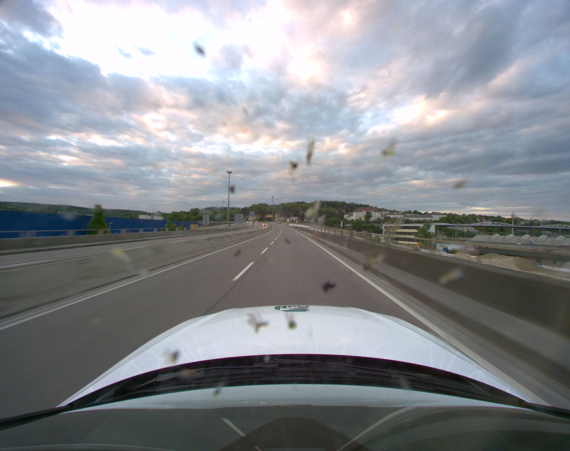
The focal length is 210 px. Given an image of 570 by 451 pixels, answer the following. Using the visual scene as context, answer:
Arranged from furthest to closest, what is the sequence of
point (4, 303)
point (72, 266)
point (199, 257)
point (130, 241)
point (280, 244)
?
1. point (130, 241)
2. point (280, 244)
3. point (199, 257)
4. point (72, 266)
5. point (4, 303)

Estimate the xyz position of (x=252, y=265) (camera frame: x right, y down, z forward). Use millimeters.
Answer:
(-1421, 1569, 8214)

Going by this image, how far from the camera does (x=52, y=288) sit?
16.1ft

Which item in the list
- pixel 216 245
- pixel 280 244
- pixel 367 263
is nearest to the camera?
pixel 367 263

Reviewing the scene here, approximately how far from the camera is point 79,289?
5.10 meters

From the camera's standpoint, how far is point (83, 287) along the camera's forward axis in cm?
519

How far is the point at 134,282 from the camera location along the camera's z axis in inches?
232

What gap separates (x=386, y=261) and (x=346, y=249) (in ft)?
14.0

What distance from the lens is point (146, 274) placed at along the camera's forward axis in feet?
23.0

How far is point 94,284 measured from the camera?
550 cm

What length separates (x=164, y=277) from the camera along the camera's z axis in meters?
6.54

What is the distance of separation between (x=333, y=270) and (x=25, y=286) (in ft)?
25.0

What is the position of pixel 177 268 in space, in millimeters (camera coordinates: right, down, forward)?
(-4083, 1608, 7817)

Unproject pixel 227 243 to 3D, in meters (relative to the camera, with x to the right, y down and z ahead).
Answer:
(-5.19, 1.58, 17.92)

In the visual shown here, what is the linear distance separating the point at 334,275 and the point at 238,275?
2.94m

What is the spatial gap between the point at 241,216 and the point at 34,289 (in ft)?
245

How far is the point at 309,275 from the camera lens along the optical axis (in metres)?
6.47

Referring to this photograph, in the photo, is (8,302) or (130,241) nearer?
(8,302)

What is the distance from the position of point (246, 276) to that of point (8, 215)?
5993 cm

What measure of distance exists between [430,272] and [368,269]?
7.00 ft

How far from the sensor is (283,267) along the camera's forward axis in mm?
7782
